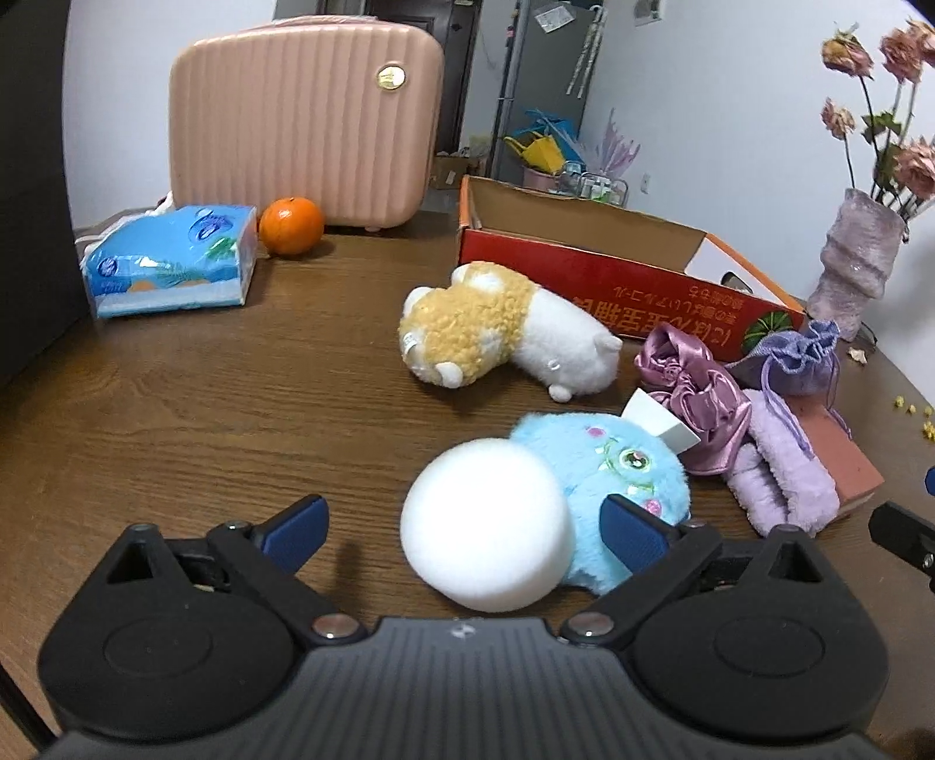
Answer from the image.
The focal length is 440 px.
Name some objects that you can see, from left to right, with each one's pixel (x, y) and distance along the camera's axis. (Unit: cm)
blue tissue pack: [187, 257], 26.2 cm
orange fruit: [291, 226], 36.1 cm
pink suitcase: [340, 113], 36.0 cm
brown box: [448, 172], 378.8 cm
white ball: [487, 524], 13.5 cm
brown white plush toy: [491, 315], 24.2 cm
blue plush toy: [593, 456], 17.7 cm
red cardboard box: [634, 272], 29.8 cm
purple satin pouch: [678, 370], 24.5 cm
lavender fluffy cloth: [771, 476], 20.1 cm

